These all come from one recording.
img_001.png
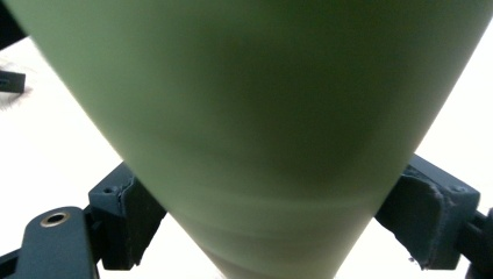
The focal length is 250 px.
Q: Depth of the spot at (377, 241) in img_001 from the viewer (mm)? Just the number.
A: 149
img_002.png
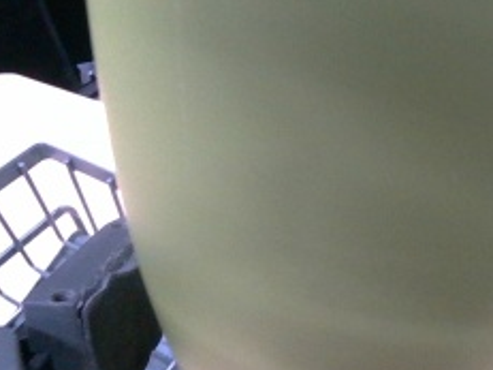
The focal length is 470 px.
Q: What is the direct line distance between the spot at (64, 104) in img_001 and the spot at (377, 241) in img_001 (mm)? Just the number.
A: 329
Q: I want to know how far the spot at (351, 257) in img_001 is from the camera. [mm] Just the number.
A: 146
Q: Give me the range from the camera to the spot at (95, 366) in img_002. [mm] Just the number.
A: 71
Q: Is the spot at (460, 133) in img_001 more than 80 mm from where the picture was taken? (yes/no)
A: Yes
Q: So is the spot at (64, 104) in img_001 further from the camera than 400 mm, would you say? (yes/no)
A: No
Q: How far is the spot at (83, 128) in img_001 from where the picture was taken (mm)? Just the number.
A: 252
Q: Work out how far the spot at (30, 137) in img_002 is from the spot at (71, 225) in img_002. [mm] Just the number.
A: 163
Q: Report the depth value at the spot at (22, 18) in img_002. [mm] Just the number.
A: 1144
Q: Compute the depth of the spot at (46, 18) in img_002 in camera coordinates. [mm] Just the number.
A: 1199
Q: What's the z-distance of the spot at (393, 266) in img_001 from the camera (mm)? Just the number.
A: 139
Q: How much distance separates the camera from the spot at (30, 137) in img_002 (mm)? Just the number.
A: 421
